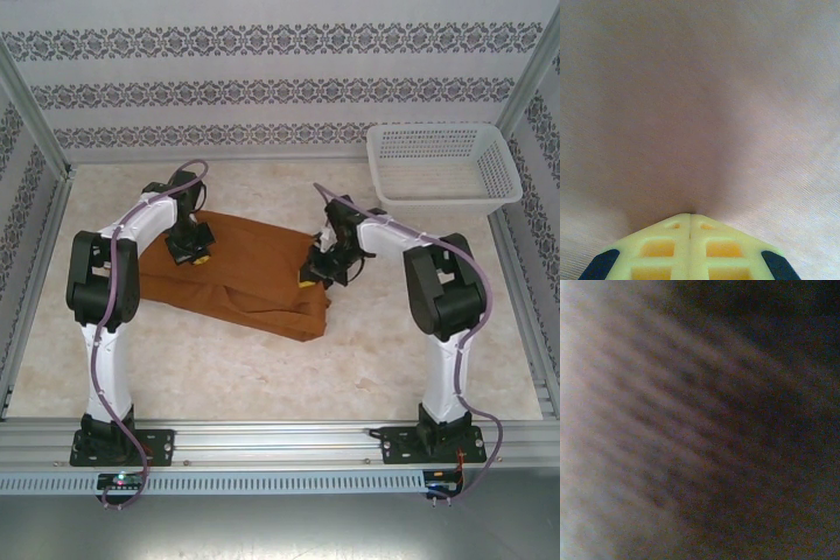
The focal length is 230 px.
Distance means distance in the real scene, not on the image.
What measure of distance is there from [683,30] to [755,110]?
4.3cm

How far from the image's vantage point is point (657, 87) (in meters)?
0.087

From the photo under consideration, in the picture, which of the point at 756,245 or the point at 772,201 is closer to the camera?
the point at 756,245

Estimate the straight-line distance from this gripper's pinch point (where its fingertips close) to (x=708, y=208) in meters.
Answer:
0.015

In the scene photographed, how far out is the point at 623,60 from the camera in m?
0.082

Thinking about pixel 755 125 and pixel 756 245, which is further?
pixel 755 125

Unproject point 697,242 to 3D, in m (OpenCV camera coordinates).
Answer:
(-0.001, 0.031, 0.069)

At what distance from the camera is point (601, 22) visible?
76 millimetres

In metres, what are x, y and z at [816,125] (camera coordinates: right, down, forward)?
(0.052, -0.007, 0.105)

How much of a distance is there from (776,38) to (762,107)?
27 millimetres

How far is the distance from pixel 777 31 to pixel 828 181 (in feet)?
0.235

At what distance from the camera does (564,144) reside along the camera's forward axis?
87mm

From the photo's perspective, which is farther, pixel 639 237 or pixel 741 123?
pixel 741 123

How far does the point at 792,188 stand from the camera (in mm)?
108

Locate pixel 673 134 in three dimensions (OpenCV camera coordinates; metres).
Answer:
(-0.011, -0.002, 0.093)

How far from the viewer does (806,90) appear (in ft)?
0.329

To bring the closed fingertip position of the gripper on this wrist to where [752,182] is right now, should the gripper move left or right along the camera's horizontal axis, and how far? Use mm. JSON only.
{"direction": "right", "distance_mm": 27}

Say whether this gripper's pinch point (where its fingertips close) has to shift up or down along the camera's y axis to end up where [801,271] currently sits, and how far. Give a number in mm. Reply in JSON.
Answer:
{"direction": "down", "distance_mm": 39}

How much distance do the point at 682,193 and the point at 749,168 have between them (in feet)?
0.105

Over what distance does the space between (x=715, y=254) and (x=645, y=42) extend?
7.7cm

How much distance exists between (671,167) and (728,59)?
1.96 inches

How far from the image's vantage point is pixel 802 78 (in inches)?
3.89

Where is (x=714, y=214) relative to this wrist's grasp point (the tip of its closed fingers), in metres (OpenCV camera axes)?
(0.011, 0.000, 0.014)

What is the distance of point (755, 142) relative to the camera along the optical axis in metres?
0.100

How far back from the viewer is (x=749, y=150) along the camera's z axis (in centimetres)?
10.1
